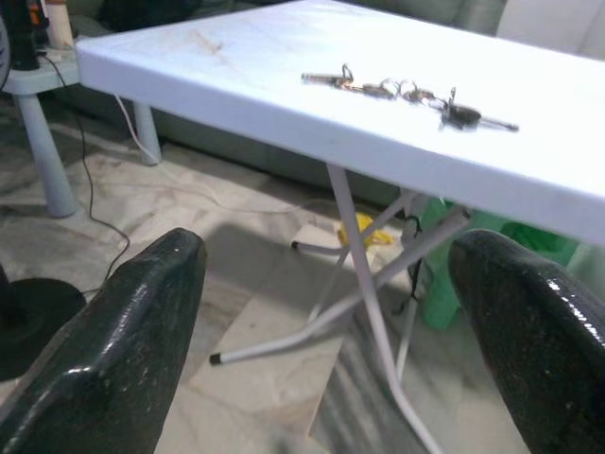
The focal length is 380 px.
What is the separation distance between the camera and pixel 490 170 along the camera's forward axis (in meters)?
0.303

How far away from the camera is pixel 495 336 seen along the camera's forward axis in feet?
0.261

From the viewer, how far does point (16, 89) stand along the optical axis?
108.5 cm

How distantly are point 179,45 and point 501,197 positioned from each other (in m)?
0.372

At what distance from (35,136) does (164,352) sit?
1.395 m

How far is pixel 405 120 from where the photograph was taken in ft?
1.081

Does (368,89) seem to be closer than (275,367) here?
Yes

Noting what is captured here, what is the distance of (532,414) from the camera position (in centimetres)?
6.9

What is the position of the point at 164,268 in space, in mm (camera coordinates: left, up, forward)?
(27, -9, 75)

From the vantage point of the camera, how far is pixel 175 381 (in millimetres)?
79

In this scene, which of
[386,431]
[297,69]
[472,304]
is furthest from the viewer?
[386,431]

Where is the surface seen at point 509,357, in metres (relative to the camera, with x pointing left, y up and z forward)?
(-0.041, -0.027, 0.075)

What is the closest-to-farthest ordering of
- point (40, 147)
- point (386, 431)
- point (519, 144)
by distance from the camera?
point (519, 144), point (386, 431), point (40, 147)

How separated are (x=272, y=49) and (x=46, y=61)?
1049 millimetres

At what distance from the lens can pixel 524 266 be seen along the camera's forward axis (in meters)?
0.074

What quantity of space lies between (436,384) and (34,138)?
1.368 meters

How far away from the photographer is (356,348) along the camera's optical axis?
1033 mm

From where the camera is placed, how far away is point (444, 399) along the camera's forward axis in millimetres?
942

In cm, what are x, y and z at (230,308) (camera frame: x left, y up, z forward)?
(20.1, -24.6, 108.9)

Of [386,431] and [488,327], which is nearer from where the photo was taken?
[488,327]

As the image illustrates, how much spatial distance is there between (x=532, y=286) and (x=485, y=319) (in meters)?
0.017

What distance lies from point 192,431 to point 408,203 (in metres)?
0.736

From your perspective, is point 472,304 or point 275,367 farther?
point 275,367
